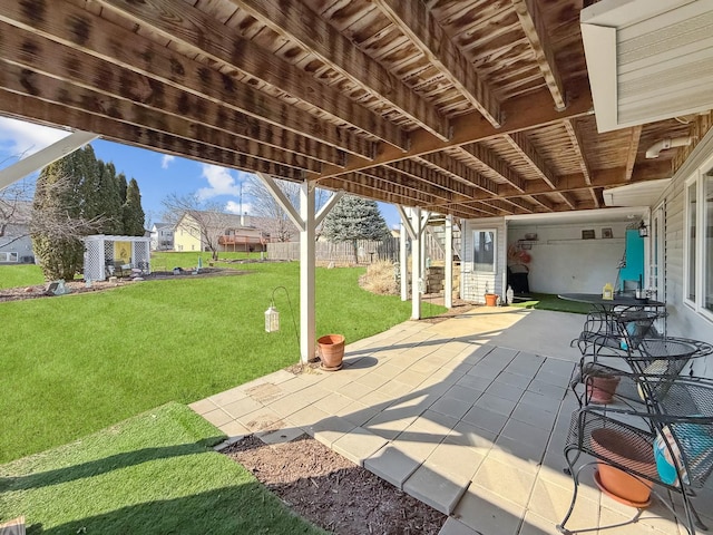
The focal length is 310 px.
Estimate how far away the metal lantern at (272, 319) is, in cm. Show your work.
Edges: (271, 303), (272, 332)
Physical span ≈ 38.2 cm
Span in the image = sqrt((272 - 271)^2 + (332 - 303)^2) = 29 px
Distance from the camera = focal length * physical span / span in the image = 310 * 38.2 / 29 = 408.3 cm
